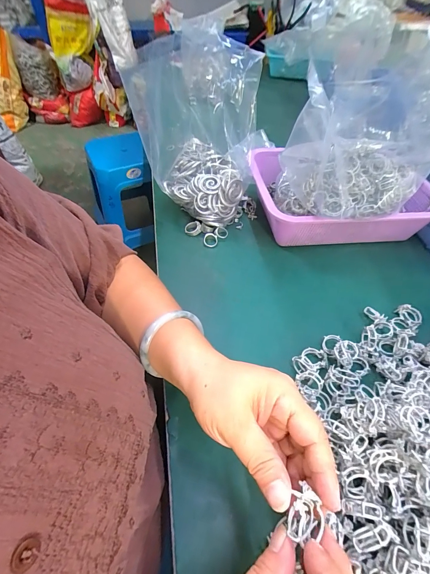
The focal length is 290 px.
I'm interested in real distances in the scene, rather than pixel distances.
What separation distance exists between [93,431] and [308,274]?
1.220 ft

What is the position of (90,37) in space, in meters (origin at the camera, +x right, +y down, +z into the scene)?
(-0.849, -1.699, 1.960)

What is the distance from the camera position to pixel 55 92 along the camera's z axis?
2.205 metres

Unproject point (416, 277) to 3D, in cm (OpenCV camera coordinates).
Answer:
(32.6, -1.6, 46.5)

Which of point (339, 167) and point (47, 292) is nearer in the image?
point (47, 292)

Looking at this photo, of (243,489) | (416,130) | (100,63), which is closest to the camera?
(243,489)

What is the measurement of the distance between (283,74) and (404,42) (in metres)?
1.745

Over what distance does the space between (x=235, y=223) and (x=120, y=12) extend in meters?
2.210

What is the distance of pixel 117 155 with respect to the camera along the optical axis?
1164mm

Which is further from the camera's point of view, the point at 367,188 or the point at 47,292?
the point at 367,188

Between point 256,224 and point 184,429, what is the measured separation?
14.61 inches

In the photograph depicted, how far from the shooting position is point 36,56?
80.59 inches

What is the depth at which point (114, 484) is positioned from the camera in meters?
0.184

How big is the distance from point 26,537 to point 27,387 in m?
0.070

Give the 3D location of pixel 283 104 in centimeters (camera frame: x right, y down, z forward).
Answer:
(20.9, -56.1, 88.5)

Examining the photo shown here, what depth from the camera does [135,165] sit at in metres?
1.130

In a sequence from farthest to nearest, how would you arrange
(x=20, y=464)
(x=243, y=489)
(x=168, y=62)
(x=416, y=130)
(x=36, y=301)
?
(x=416, y=130) > (x=168, y=62) > (x=243, y=489) > (x=36, y=301) > (x=20, y=464)

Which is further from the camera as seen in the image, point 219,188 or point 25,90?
point 25,90

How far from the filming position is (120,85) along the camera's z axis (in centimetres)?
214.6

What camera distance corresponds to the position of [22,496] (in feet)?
0.470

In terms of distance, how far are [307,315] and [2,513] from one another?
1.224 ft

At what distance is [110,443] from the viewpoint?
187 millimetres

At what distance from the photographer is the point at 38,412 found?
6.22 inches
